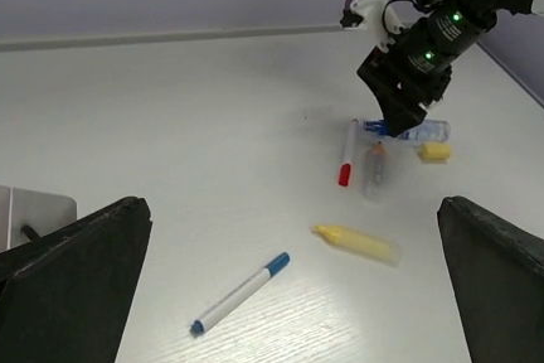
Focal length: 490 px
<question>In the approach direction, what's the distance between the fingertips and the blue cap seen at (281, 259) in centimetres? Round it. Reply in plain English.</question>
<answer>The gripper's remaining advance to be level with the blue cap seen at (281, 259) is 15 cm.</answer>
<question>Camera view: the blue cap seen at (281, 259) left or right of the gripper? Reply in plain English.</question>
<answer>Relative to the gripper, the blue cap seen at (281, 259) is on the left.</answer>
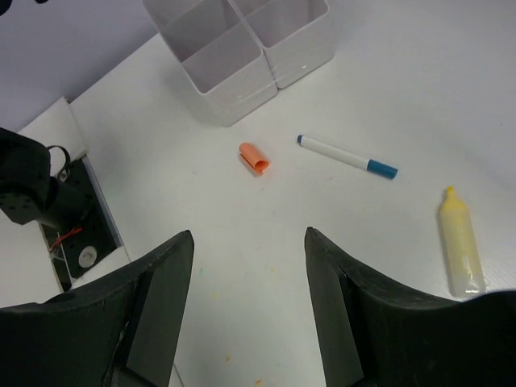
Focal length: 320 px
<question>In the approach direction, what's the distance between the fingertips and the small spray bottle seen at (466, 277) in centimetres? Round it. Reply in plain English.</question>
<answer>The gripper's remaining advance to be level with the small spray bottle is 4 cm.</answer>
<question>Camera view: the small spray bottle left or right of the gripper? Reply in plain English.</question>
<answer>Relative to the gripper, the small spray bottle is on the right.</answer>
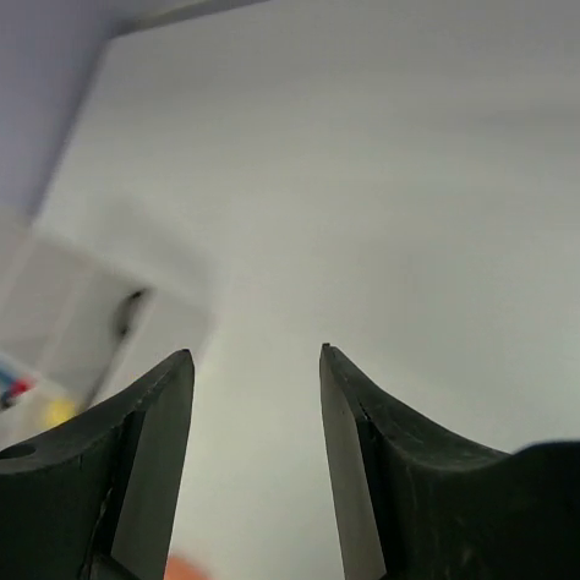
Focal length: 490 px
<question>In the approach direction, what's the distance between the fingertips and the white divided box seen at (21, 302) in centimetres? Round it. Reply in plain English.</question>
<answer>The gripper's remaining advance to be level with the white divided box is 14 cm.</answer>
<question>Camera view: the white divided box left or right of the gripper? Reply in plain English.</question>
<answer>Relative to the gripper, the white divided box is on the left.</answer>
